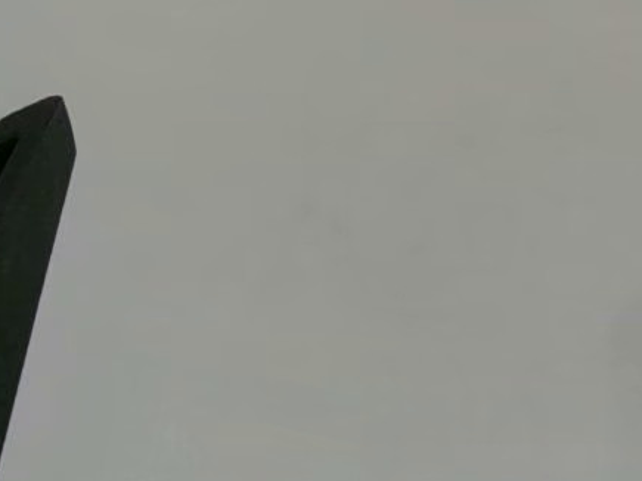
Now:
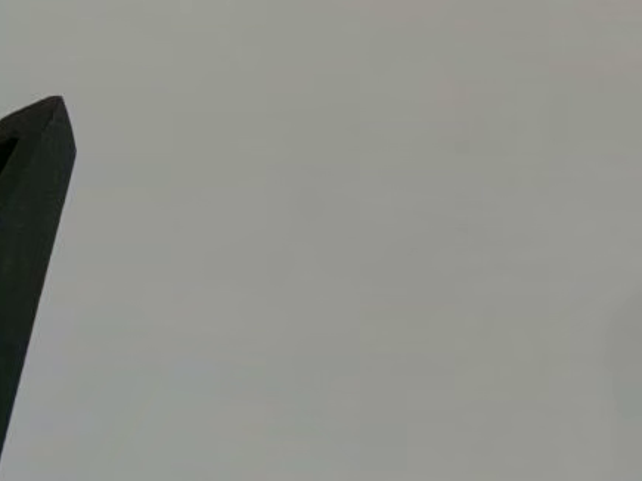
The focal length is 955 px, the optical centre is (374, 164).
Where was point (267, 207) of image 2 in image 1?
[267, 206]
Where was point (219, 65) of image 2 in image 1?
[218, 66]
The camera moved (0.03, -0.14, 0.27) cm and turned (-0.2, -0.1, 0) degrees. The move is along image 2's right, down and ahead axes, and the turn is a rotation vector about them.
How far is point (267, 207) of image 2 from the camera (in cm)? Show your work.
Same point in image 1: (267, 206)
Lens distortion: small
Without the rotation = (267, 206) rotated by (0.2, 0.1, 0) degrees = (269, 203)
Disparity in y = 203 - 207 = -4 px, too small to triangulate
Estimated depth ~ 34.9 cm
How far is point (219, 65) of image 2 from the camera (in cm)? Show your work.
Same point in image 1: (218, 66)
Lens distortion: small
Without the rotation = (218, 66) rotated by (0.2, 0.1, 0) degrees = (220, 63)
Disparity in y = 63 - 65 = -2 px, too small to triangulate
Estimated depth ~ 40.0 cm
